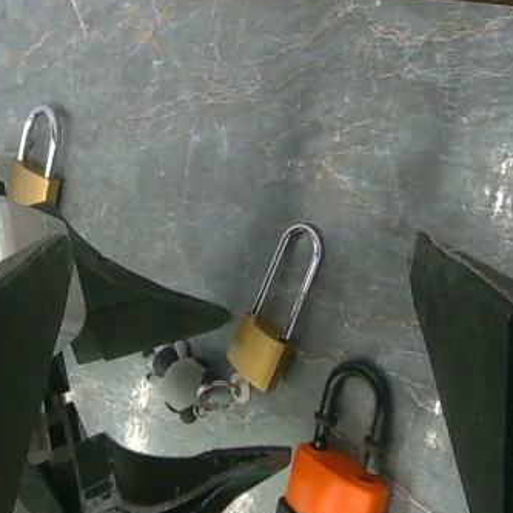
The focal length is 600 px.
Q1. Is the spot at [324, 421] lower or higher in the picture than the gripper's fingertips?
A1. The spot at [324, 421] is lower in the picture.

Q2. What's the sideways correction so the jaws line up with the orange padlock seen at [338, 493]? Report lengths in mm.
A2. 38 mm right to line up with the orange padlock seen at [338, 493].

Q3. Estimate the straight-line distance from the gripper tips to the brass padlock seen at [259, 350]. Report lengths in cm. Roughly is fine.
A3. It measures 15 cm.

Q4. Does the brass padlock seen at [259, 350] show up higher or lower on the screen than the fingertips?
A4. The brass padlock seen at [259, 350] is lower in the photo.

